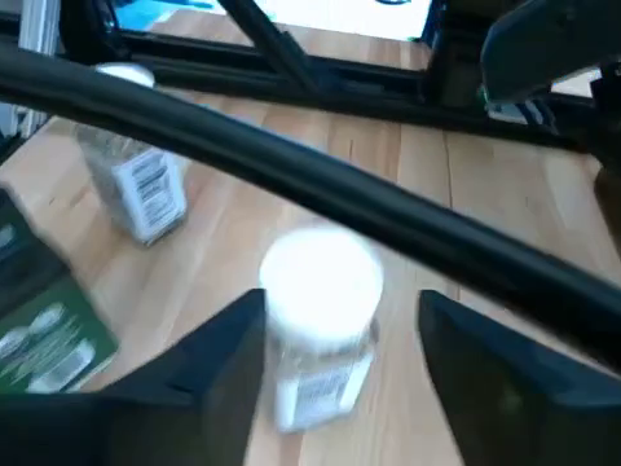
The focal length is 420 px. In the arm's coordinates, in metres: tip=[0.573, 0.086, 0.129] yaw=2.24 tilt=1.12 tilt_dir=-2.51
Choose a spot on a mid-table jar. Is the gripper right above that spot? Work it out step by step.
Mid-table jar: at (322, 325)
Going straight down, the gripper lands at: (303, 462)
Offset right in the picture ≈ -0.002 m
Offset up in the picture ≈ 0.010 m
Picture right, in the arm's axes = (cos(yaw), sin(yaw)) = (cos(2.24), sin(2.24)) = (-0.620, 0.784)
Picture up, in the arm's axes = (-sin(yaw), cos(yaw)) = (-0.784, -0.620)
Move = offset right * picture right + offset up * picture up = -0.002 * (-0.620, 0.784) + 0.010 * (-0.784, -0.620) = (-0.007, -0.008) m
Target = tip + move = (0.573, 0.086) + (-0.007, -0.008) = (0.566, 0.078) m
Length of the move = sqrt((-0.007)^2 + (-0.008)^2) = 0.011 m
Lined up (within 0.02 m)? 0.011 < 0.02, so yes
